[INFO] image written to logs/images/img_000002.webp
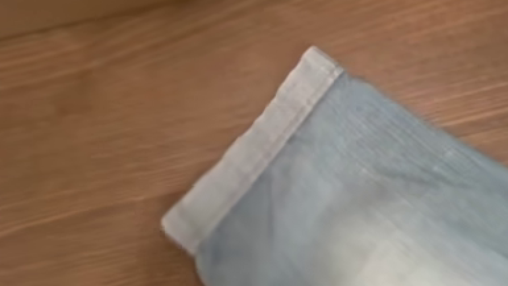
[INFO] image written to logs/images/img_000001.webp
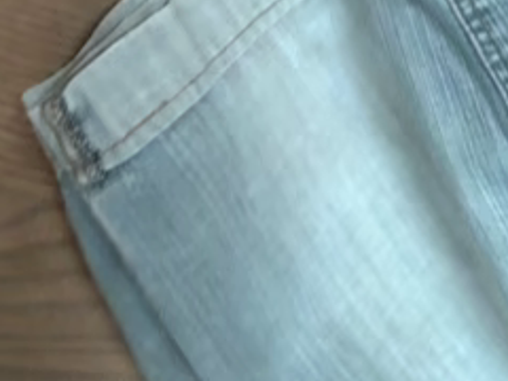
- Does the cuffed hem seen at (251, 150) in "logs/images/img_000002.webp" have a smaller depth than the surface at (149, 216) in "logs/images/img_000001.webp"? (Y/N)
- N
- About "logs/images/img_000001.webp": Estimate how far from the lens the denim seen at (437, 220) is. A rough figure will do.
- around 0.31 meters
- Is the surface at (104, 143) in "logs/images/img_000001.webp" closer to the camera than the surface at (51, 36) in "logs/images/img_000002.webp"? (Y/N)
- Y
